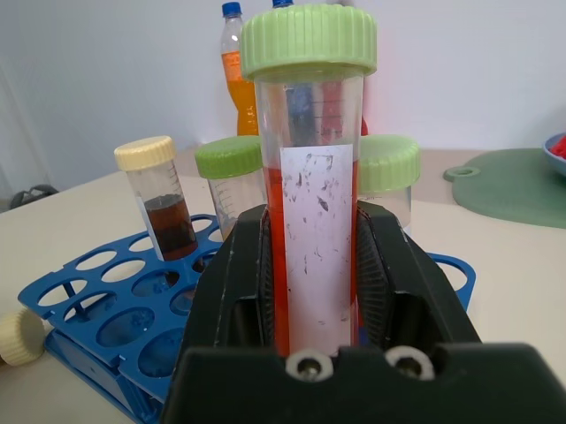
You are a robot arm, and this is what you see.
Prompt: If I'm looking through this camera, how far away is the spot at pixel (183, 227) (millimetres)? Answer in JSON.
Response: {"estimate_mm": 221}

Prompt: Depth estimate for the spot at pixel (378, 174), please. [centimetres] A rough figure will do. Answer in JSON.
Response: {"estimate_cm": 10}

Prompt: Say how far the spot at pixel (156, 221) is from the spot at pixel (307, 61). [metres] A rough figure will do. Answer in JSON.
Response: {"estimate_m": 0.17}

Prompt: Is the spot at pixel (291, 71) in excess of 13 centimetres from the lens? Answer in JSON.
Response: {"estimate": false}

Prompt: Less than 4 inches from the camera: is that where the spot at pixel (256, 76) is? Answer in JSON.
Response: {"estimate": true}

